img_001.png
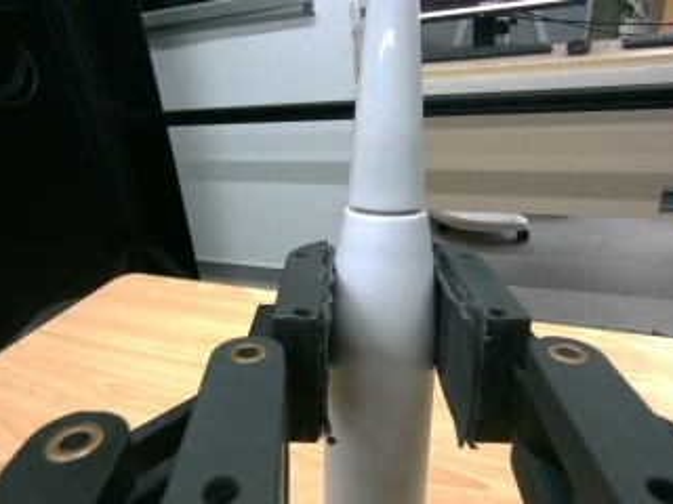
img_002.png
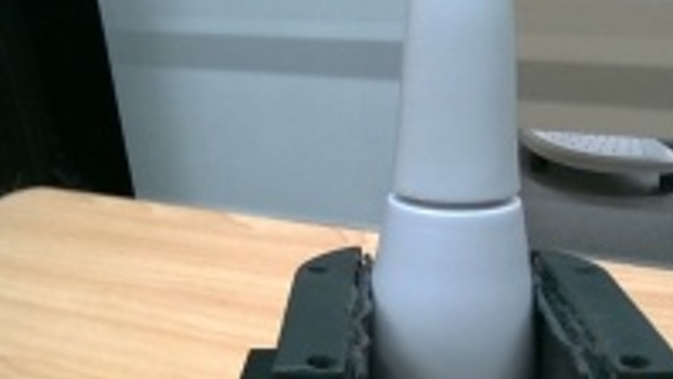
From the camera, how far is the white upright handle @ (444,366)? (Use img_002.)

0.09 m

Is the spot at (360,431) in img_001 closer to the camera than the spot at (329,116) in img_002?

yes

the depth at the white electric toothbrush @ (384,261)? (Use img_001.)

0.09 m

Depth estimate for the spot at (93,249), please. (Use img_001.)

1.46 m

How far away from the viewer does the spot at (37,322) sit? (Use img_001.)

1.35 m

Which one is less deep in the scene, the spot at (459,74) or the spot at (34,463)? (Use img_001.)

the spot at (34,463)

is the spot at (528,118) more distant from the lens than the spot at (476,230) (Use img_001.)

no

